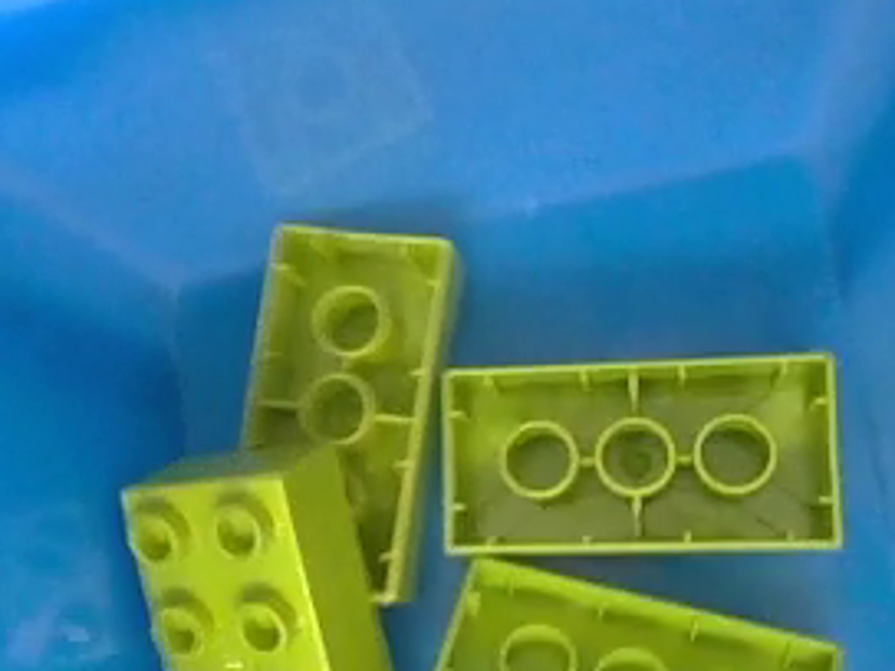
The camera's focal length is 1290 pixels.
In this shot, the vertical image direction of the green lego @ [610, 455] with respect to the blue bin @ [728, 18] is down.
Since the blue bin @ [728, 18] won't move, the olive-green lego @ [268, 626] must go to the right in the image to meet it.
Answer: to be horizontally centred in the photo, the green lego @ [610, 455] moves left.
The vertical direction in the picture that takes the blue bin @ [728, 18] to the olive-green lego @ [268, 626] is down.
